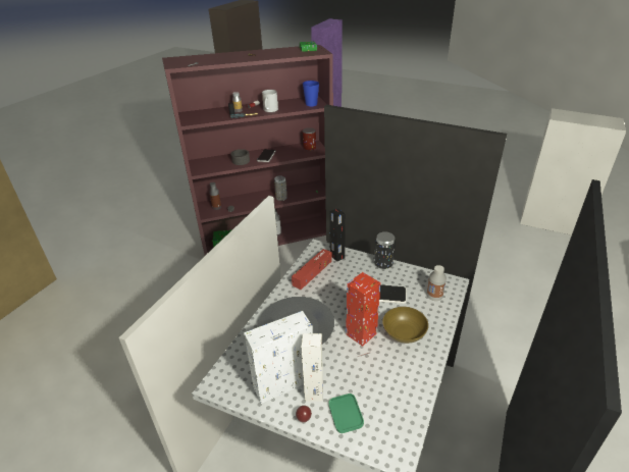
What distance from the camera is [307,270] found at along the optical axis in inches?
60.93

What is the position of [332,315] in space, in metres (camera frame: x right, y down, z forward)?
(0.057, 0.245, 1.411)

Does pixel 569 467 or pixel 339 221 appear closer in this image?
pixel 569 467

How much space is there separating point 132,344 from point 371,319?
640mm

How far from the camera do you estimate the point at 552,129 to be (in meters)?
2.508

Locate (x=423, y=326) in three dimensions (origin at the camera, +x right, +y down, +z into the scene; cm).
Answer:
(32.6, 27.2, 135.5)

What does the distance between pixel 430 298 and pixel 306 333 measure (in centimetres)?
54.6

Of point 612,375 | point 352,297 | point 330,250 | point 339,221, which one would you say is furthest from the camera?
point 330,250

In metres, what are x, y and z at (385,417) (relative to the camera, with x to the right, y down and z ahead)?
(0.180, 0.456, 1.148)

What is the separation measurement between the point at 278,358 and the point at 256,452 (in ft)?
2.728

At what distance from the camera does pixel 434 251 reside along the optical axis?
172.8 centimetres

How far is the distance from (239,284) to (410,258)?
66.7cm

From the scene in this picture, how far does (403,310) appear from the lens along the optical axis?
139.8cm

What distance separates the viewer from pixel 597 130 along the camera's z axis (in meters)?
2.405

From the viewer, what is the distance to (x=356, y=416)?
115.1cm

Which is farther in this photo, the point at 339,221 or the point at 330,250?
the point at 330,250

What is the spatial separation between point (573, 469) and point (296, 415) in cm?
61.8

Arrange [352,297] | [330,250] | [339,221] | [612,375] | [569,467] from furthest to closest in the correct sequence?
[330,250], [339,221], [352,297], [569,467], [612,375]

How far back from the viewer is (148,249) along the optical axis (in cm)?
281.4

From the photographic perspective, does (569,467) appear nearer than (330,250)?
Yes

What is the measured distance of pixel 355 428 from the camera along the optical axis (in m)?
1.121

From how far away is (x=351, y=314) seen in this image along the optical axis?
4.268ft

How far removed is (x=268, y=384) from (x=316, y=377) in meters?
0.127
